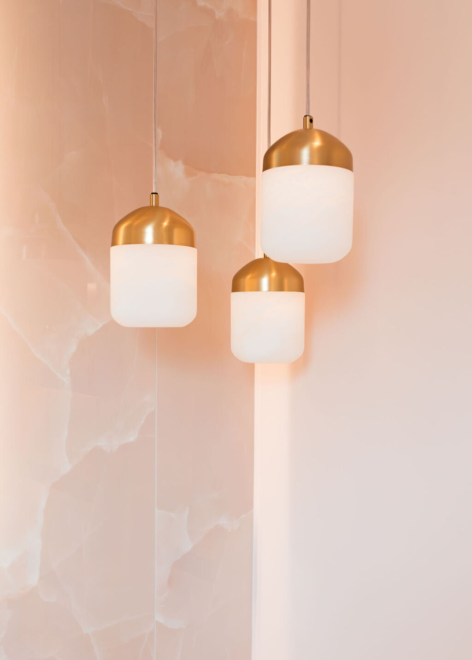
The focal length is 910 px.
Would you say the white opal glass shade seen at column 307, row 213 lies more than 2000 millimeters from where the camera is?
No

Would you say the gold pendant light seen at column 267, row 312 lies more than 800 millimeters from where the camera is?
Yes

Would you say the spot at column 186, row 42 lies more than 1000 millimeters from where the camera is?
Yes

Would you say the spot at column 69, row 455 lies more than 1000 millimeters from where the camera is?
Yes

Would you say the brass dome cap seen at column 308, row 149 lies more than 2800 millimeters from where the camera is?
No

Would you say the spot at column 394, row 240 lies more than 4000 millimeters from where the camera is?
No

